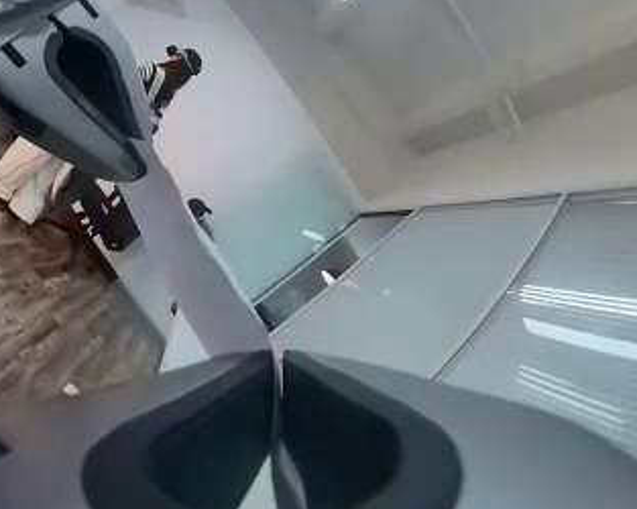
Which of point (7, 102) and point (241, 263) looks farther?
point (241, 263)

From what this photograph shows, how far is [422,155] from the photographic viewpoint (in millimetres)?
3139

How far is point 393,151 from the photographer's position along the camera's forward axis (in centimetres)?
311.8

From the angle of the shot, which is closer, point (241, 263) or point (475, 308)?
point (475, 308)

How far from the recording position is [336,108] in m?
2.861

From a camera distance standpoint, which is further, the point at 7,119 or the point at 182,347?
the point at 182,347

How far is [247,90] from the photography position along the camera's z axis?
8.160 ft

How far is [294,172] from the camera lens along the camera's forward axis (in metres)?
2.704

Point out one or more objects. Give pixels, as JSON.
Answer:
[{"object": "paper", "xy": [180, 273]}]

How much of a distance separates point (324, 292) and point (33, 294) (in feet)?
5.519

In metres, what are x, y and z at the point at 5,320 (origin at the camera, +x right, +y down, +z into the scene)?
(-1.315, 0.343, 0.943)

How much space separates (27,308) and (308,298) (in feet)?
7.034

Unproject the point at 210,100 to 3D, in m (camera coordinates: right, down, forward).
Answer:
(-0.926, -1.330, 2.368)

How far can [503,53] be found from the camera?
171.6 cm

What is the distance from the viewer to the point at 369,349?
1298mm

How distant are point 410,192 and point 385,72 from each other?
1.251 meters

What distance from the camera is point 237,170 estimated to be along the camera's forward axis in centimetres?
250.3

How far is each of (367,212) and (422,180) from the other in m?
0.568
